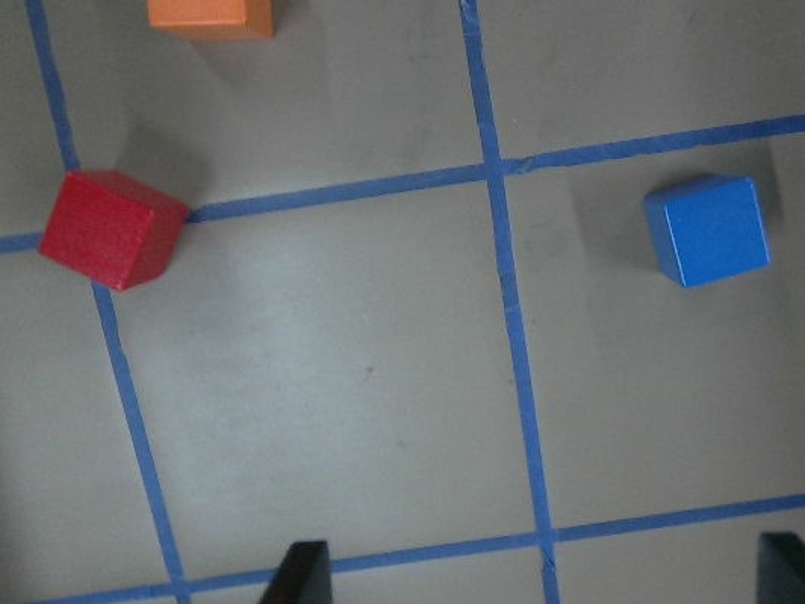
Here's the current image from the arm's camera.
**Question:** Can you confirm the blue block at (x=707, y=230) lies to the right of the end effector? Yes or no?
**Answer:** Yes

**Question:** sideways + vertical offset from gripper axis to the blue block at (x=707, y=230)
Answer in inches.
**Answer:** You'd move 4.1 inches right and 2.9 inches up.

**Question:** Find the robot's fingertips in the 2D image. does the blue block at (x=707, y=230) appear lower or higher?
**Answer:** The blue block at (x=707, y=230) is higher in the 2D image.

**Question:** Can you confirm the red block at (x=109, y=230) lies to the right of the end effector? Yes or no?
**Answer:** No

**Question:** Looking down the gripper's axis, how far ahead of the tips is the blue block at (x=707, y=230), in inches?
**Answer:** About 8.8 inches.

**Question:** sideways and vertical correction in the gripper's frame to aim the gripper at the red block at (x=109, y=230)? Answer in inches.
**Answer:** Shift 8.5 inches left and 2.9 inches up.

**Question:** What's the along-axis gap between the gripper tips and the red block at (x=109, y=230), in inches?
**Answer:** Close to 8.7 inches.

